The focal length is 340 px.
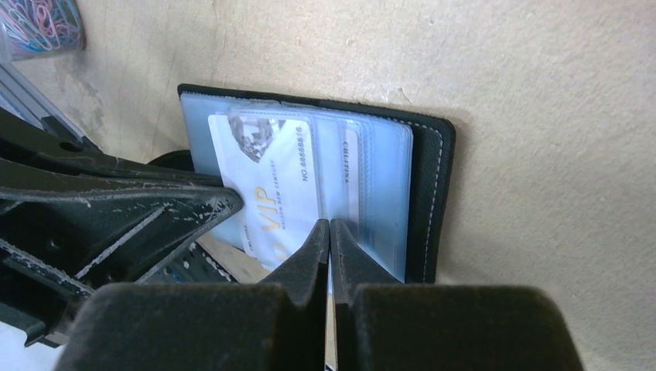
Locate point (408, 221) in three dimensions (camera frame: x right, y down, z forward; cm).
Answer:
(2.9, 1.2, 13.1)

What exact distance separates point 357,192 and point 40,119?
392 mm

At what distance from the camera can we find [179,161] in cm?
21.5

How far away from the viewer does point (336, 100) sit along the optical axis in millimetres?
136

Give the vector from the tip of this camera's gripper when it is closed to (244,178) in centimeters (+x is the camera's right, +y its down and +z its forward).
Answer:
(-4.3, -2.1, 1.8)

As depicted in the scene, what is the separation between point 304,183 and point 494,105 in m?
0.082

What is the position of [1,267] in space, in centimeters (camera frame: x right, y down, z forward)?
(-14.3, 3.3, 14.4)

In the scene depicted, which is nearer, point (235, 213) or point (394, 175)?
point (394, 175)

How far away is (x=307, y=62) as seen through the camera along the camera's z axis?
5.42 inches

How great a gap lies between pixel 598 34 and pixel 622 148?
0.100 ft

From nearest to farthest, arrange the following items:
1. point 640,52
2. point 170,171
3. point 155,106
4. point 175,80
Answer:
point 640,52
point 170,171
point 175,80
point 155,106

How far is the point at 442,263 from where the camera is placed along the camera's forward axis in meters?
0.137

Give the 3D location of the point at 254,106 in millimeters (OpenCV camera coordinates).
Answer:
(-36, -39, 152)

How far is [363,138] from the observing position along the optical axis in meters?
0.125

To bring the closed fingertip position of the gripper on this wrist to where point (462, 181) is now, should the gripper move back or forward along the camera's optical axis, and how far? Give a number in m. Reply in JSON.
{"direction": "back", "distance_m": 0.031}

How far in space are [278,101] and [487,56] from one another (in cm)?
8.8

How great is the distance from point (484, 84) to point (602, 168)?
40 millimetres

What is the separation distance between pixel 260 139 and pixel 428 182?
0.252 ft

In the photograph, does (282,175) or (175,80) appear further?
(175,80)

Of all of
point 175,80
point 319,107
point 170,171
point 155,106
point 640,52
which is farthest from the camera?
point 155,106

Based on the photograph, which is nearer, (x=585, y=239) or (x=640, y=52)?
(x=640, y=52)

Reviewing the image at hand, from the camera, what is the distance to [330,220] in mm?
148

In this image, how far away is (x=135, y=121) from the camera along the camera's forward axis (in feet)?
0.817

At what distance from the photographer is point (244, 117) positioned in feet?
0.496

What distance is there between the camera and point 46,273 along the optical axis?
147mm

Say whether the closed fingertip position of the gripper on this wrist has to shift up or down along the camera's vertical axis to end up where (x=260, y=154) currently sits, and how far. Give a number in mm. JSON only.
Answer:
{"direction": "up", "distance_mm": 32}

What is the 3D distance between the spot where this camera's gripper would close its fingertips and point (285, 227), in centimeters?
3.0
